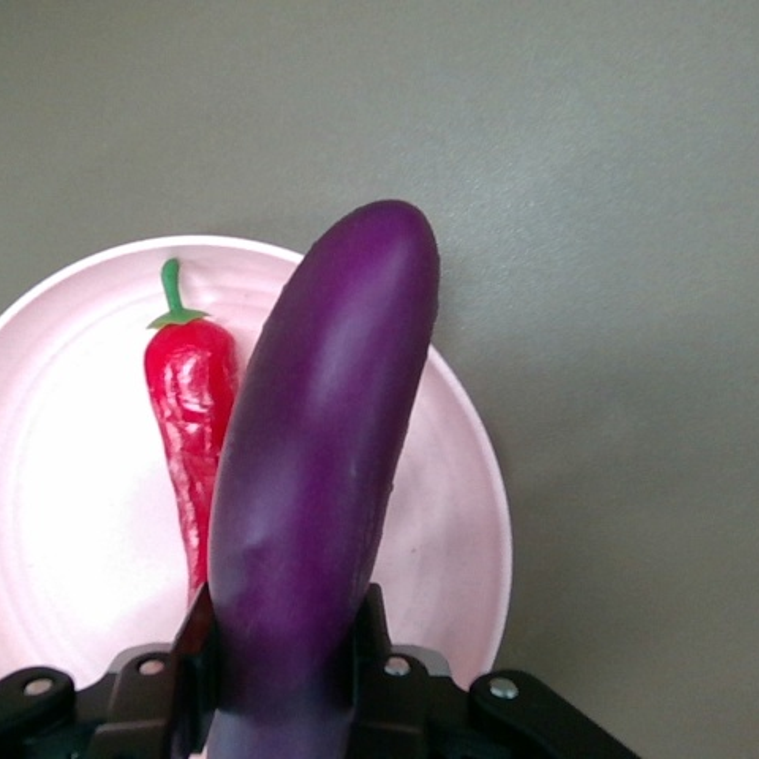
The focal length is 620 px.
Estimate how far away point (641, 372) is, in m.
0.198
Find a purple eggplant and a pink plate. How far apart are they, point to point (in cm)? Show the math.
Purple eggplant: pixel (313, 443), depth ≈ 11.7 cm
Pink plate: pixel (54, 562), depth ≈ 22.2 cm
Difference in the image plane ≈ 11.1 cm
Depth difference = 22.2 − 11.7 = 10.5 cm
Distance = √(difference in the image plane² + depth difference²) = √(11.1² + 10.5²) = 15.3 cm
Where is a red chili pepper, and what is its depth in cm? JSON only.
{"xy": [190, 362], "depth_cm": 18.7}
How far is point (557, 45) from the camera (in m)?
0.193
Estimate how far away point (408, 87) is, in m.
0.201
